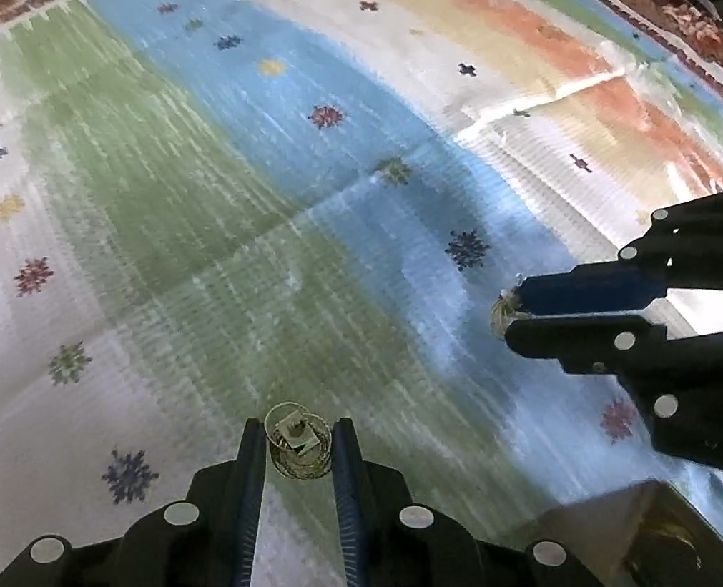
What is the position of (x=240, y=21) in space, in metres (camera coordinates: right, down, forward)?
(-0.093, -0.236, 0.313)

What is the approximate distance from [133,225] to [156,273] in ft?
0.112

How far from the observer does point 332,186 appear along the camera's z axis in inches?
9.10

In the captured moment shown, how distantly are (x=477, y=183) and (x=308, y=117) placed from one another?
110mm

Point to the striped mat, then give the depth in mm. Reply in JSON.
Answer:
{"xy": [161, 199], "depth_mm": 211}

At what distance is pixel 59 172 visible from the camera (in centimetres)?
21.1

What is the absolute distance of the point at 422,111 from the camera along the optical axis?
27.7 centimetres

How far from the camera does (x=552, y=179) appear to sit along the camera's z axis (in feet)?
0.878

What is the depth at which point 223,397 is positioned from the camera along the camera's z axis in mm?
169

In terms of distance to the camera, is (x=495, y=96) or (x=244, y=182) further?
(x=495, y=96)

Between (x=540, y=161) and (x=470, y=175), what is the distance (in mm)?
64

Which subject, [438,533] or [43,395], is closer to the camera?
[438,533]

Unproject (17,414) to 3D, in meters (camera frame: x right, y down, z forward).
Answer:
(-0.151, 0.052, 0.145)

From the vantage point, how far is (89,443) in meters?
0.148

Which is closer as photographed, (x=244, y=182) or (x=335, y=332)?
(x=335, y=332)

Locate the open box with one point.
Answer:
[662, 564]

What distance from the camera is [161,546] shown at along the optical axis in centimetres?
6.1

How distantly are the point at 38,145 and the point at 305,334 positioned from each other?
221mm

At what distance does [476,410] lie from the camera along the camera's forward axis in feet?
0.608
